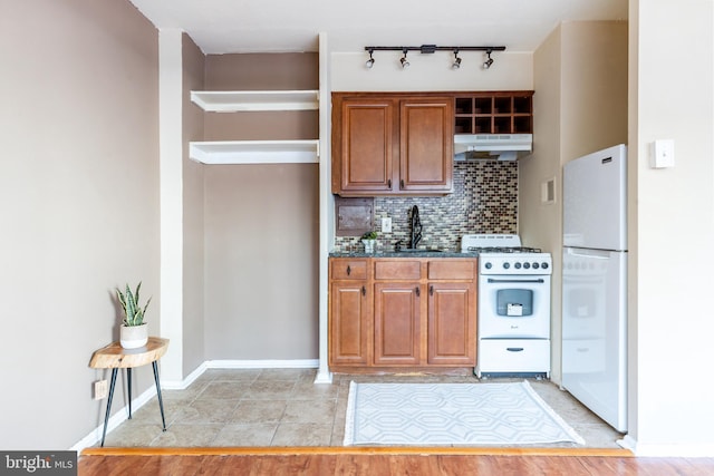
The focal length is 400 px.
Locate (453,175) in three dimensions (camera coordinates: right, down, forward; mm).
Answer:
(837, -542, 3453)

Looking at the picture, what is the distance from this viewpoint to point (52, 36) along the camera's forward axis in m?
1.88

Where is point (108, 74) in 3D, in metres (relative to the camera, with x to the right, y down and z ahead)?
(-1.44, -0.95, 2.31)

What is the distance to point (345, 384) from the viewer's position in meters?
2.97

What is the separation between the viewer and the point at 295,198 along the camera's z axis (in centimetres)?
336

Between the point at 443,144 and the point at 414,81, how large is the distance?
2.05ft

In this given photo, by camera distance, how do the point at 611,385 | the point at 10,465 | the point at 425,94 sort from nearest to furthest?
1. the point at 10,465
2. the point at 611,385
3. the point at 425,94

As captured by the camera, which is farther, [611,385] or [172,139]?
[172,139]

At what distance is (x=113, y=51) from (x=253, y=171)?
1.27m

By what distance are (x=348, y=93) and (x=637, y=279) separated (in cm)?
242

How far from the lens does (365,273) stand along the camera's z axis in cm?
307

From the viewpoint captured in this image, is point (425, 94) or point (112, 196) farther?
point (425, 94)

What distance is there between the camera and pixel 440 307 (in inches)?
120

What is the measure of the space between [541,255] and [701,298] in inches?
41.6

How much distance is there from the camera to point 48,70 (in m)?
1.86

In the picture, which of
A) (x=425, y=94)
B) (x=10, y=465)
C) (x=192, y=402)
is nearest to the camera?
(x=10, y=465)

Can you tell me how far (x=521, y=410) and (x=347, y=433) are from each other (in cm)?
111

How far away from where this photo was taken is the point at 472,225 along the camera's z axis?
3.62m

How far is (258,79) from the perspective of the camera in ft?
11.1

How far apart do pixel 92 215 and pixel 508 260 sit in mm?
2711

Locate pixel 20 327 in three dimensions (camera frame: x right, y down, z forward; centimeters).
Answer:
(-143, 38, 170)

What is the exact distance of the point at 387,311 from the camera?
10.1 ft

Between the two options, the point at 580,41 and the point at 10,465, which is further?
the point at 580,41
